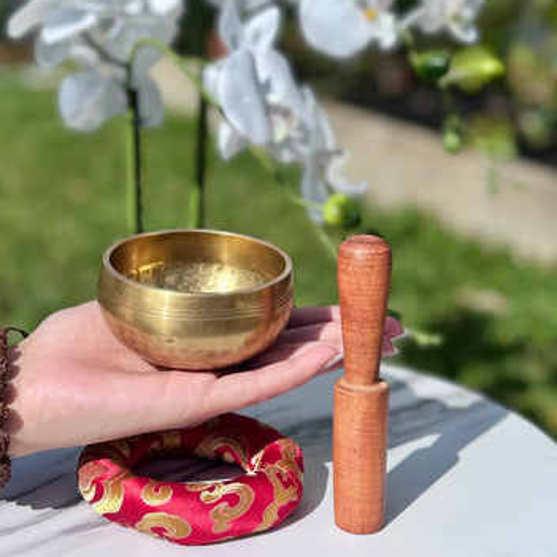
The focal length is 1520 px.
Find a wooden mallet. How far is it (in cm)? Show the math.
Pixel: (362, 387)
Edge pixels: (359, 533), (365, 235)
Size in pixels = sqrt((365 - 359)^2 + (533 - 235)^2) = 298 px
True size: about 13.8 cm
Distance from the camera = focal length * true size / size in pixels = 1520 * 13.8 / 298 = 70.4 cm
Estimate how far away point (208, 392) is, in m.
0.702
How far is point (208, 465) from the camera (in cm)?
77.6
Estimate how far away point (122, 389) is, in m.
0.707
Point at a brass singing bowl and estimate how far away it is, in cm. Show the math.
Pixel: (195, 295)
Edge pixels: (97, 292), (292, 300)
Size in pixels = sqrt((292 - 97)^2 + (300 - 292)^2) = 195 px
True size: about 9.1 cm
Distance from the camera = focal length * true size / size in pixels = 1520 * 9.1 / 195 = 70.9 cm
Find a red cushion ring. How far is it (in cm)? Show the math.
Pixel: (197, 499)
Edge pixels: (80, 487), (302, 476)
Size in pixels = sqrt((302 - 80)^2 + (487 - 476)^2) = 222 px
True size: about 10.5 cm
Distance from the camera = focal length * true size / size in pixels = 1520 * 10.5 / 222 = 71.9 cm
